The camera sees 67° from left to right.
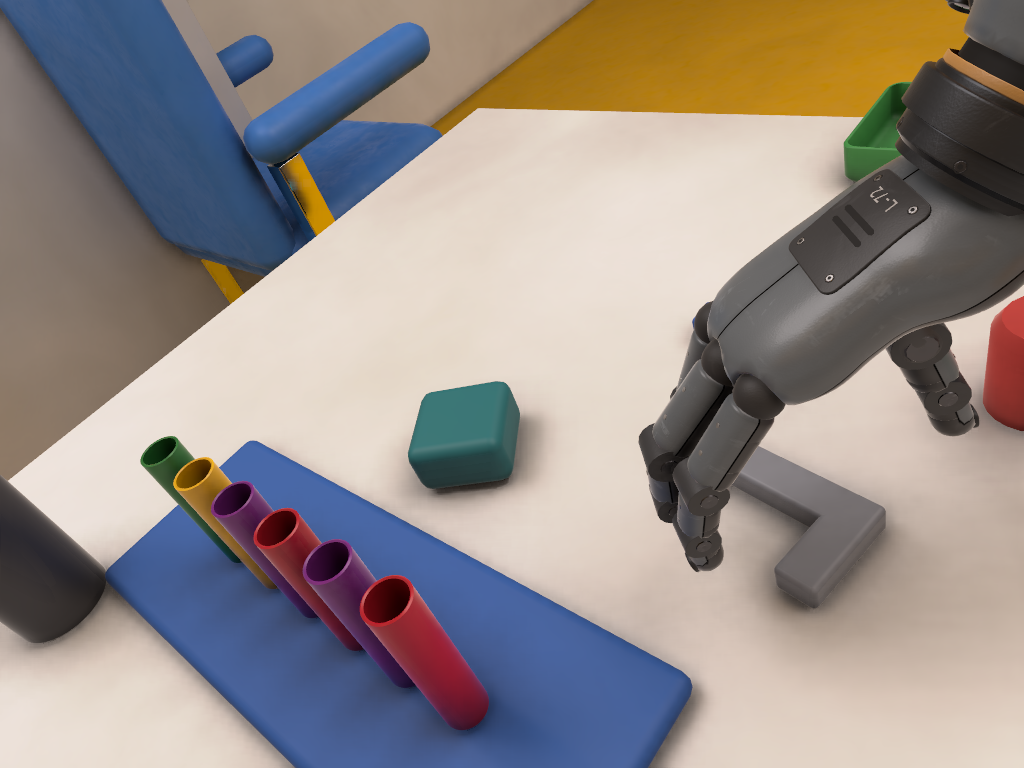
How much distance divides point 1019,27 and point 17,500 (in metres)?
0.519

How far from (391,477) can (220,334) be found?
302 millimetres

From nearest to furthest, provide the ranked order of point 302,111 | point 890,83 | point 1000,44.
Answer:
1. point 1000,44
2. point 302,111
3. point 890,83

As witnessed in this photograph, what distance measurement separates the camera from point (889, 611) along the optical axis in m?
0.336

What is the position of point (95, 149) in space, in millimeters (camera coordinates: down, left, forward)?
(-477, 847, 1571)

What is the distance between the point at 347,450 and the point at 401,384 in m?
0.066

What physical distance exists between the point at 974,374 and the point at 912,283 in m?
0.222

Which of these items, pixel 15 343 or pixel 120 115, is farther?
pixel 15 343

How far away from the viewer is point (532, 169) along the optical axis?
0.756 metres

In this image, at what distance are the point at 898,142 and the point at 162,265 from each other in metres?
1.748

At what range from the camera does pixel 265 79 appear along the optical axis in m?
2.489

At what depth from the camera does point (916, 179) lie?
24.3 centimetres

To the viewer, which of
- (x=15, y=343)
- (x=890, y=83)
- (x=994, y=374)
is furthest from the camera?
(x=890, y=83)

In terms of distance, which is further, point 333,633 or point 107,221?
point 107,221

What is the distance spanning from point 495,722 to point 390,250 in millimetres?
484

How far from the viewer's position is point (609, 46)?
3.071 meters

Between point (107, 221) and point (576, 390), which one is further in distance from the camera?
point (107, 221)

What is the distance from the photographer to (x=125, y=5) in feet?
3.776

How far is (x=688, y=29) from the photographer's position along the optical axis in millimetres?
2945

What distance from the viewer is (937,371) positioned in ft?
1.011

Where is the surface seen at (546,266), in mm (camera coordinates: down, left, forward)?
(-94, -28, 621)

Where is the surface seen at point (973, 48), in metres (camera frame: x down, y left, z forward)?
(-0.096, -0.133, 0.222)

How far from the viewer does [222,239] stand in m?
1.492
